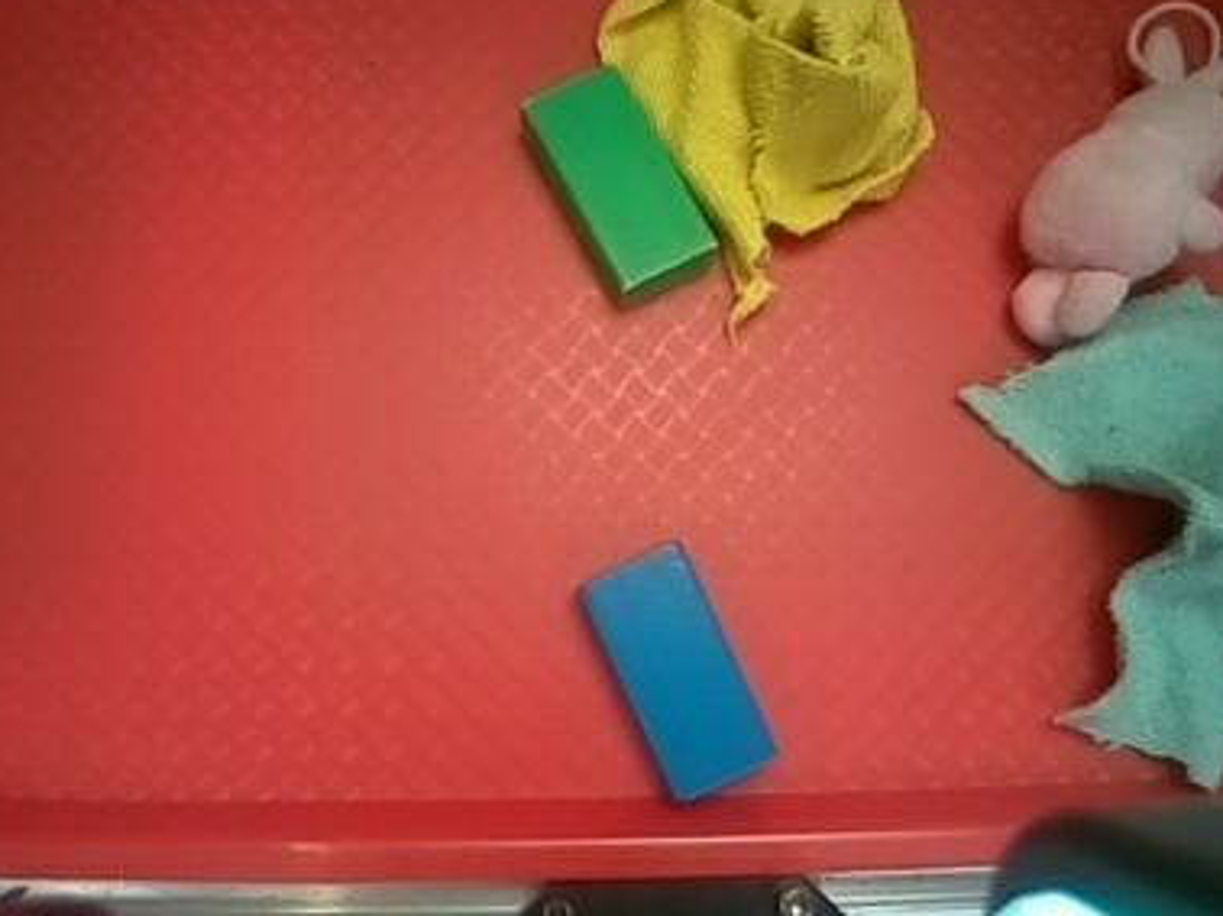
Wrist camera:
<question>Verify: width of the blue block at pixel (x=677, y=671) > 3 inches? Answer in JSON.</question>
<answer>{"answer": false}</answer>
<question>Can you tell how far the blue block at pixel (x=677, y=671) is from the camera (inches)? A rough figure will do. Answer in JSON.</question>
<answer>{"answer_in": 11}</answer>
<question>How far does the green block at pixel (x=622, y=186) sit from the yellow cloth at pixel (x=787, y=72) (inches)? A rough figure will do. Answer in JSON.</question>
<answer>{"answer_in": 2}</answer>
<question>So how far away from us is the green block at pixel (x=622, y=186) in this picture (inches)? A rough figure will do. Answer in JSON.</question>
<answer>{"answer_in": 11}</answer>
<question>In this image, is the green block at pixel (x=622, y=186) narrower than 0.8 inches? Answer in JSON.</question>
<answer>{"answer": false}</answer>
